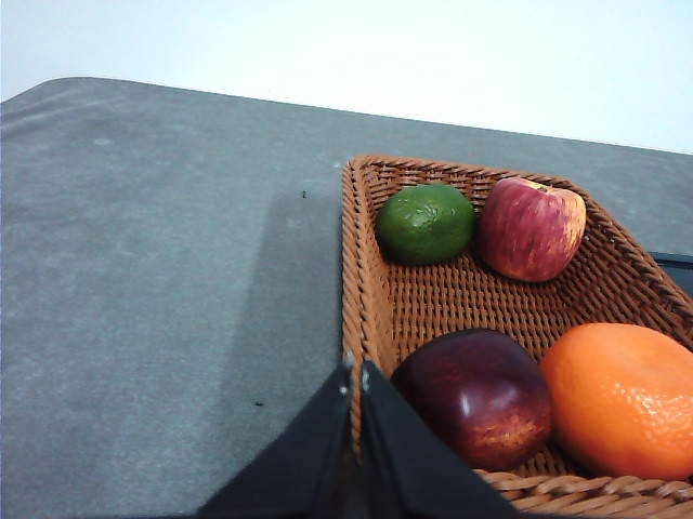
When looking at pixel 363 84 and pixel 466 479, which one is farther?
pixel 363 84

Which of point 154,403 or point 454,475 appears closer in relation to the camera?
point 454,475

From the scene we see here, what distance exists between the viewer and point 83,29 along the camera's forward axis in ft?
2.110

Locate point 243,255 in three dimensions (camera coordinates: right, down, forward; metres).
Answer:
(-0.088, -0.002, 0.369)

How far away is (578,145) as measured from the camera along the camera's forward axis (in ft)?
2.385

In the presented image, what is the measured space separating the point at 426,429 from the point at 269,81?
2.200 ft

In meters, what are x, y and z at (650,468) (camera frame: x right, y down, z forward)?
(0.117, 0.085, 0.199)

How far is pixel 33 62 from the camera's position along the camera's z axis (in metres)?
0.663

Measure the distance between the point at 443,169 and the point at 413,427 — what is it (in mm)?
334

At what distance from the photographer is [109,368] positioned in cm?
26.3

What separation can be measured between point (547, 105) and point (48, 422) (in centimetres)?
70.4

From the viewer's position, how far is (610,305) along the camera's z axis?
317mm

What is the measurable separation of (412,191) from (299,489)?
0.288m

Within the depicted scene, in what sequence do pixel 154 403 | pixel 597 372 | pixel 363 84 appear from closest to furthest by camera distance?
1. pixel 597 372
2. pixel 154 403
3. pixel 363 84

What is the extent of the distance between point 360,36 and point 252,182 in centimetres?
30.4

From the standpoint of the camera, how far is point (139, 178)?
0.449 m

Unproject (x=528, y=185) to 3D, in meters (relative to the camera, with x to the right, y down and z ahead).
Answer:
(0.118, -0.052, 0.347)

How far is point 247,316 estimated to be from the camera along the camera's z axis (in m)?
0.314

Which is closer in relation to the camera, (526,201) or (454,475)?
(454,475)

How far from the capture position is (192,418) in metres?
0.245

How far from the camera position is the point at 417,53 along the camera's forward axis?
670 millimetres

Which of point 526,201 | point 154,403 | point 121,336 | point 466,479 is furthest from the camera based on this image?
point 526,201
